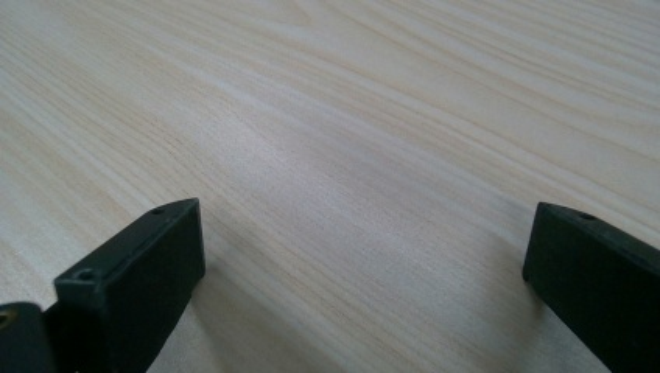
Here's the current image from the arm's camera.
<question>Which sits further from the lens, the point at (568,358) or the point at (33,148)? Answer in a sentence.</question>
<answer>It would be the point at (33,148).</answer>
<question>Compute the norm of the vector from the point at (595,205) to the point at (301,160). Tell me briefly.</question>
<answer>About 9.7 cm.</answer>
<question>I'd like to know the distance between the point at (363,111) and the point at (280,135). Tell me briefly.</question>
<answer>Just about 3.2 cm.</answer>
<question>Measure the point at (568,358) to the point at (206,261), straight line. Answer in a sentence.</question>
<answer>It comes to 10.3 cm.</answer>
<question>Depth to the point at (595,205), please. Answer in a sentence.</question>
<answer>I'd estimate 10.8 cm.</answer>
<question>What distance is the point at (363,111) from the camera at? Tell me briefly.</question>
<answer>Around 12.6 cm.</answer>
